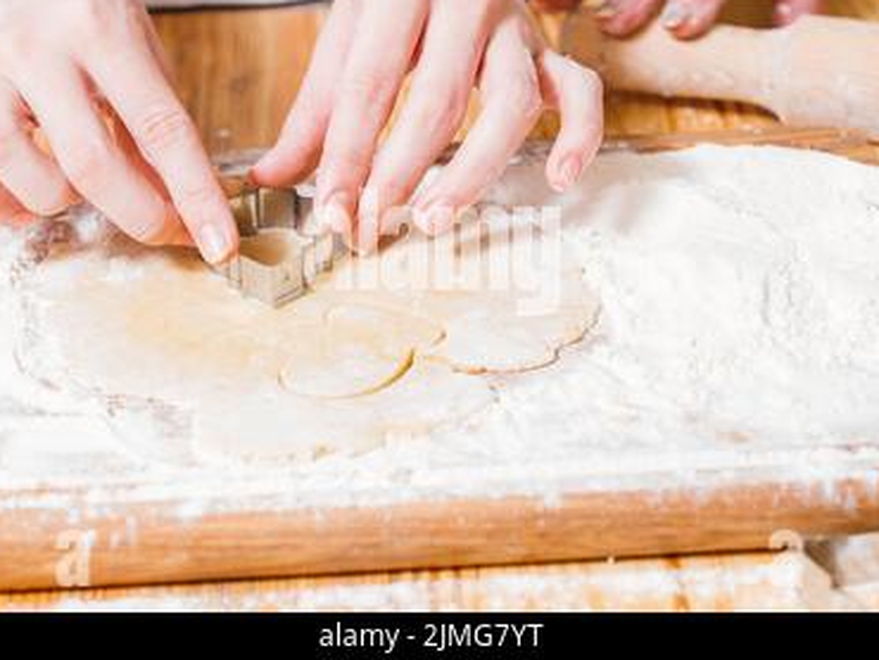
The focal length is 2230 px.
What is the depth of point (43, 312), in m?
0.934
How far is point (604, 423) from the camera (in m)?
0.871
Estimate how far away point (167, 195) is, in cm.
94.8
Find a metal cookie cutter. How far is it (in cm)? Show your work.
Pixel: (276, 245)
Endpoints: (269, 188), (286, 302)
Apparent span = sqrt((286 - 269)^2 + (302 - 188)^2) = 115 px
Physical span ≈ 5.0 cm
Depth = focal length * physical span / apparent span = 2230 * 5.0 / 115 = 97.0 cm
